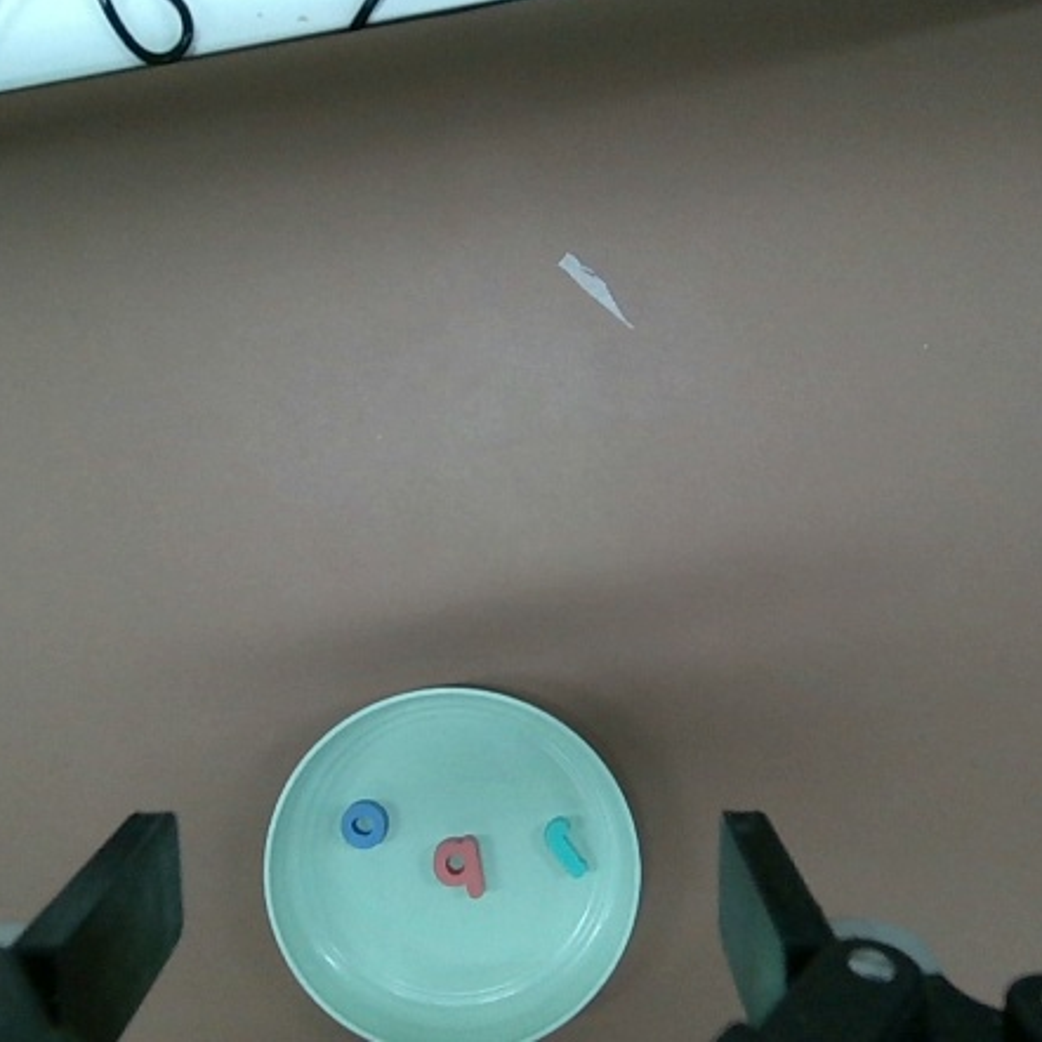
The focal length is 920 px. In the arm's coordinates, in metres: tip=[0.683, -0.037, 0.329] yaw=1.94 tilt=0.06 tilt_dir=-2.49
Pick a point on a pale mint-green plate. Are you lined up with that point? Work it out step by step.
Pale mint-green plate: at (411, 958)
Going straight down, the gripper lands at: (502, 580)
Gap right in the picture ≈ -0.053 m
Gap up in the picture ≈ -0.207 m
Picture right, in the arm's axes = (cos(yaw), sin(yaw)) = (cos(1.94), sin(1.94)) = (-0.361, 0.933)
Picture up, in the arm's axes = (-sin(yaw), cos(yaw)) = (-0.933, -0.361)
Move = gap right · picture right + gap up · picture up = -0.053 · (-0.361, 0.933) + (-0.207) · (-0.933, -0.361) = (0.212, 0.025) m
New position = tip + move = (0.683, -0.037) + (0.212, 0.025) = (0.895, -0.012) m
Length of the move = √(0.212² + 0.025²) = 0.213 m
Lined up (within 0.02 m)? 0.213 ≥ 0.02, so no
